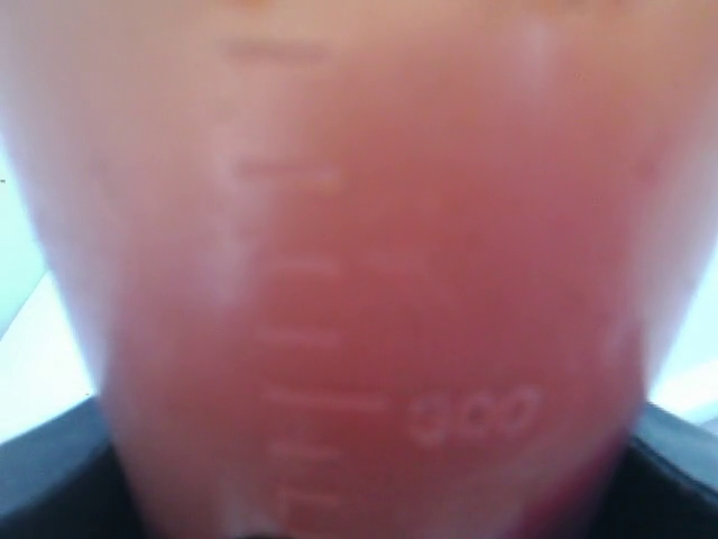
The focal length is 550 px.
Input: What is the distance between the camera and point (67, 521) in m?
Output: 0.069
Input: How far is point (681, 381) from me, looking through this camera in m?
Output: 0.224
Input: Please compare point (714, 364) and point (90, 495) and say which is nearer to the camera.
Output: point (90, 495)
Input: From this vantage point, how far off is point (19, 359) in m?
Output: 0.457
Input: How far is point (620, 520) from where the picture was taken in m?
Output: 0.082
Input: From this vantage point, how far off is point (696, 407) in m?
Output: 0.218
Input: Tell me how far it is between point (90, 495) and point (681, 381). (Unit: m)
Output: 0.225
